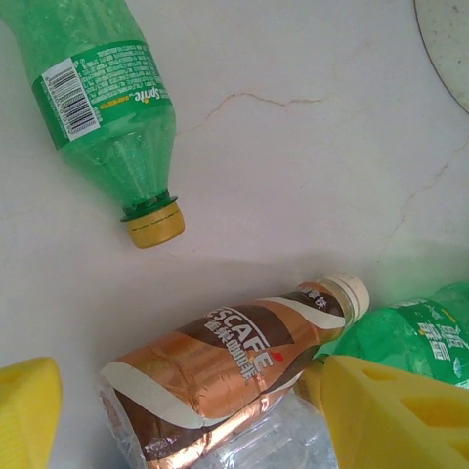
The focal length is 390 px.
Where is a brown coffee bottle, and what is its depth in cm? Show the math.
Location: (213, 361)
Edge pixels: (214, 310), (265, 413)
Size in the image = √((265 - 214)² + (413 - 310)²) = 115 px
Actual size ≈ 5.3 cm
Distance = focal length × actual size / size in the image = 390 × 5.3 / 115 = 18.0 cm
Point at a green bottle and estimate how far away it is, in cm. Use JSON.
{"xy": [101, 107], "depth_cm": 16.3}
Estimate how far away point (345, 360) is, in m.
0.086
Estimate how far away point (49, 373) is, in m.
0.088
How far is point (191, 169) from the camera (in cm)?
23.3
